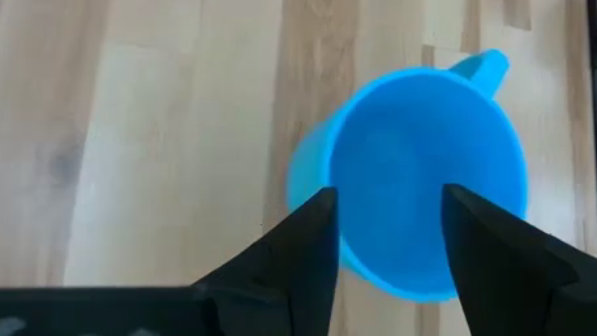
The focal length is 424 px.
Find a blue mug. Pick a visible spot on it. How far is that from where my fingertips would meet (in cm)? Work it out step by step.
Where the fingertips would meet: at (388, 204), depth ~ 11.0 cm
Blue mug: at (417, 185), depth ~ 20.8 cm
Ahead = object depth - fingertip depth = 20.8 - 11.0 = 9.8 cm
Right of the fingertips ~ 2.3 cm
Down from the fingertips ~ 0.8 cm
Distance = sqrt(ahead**2 + right**2 + down**2) = sqrt(9.8**2 + 2.3**2 + 0.8**2) = 10.1 cm
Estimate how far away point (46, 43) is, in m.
0.200
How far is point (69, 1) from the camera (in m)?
0.206
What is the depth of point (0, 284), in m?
0.180
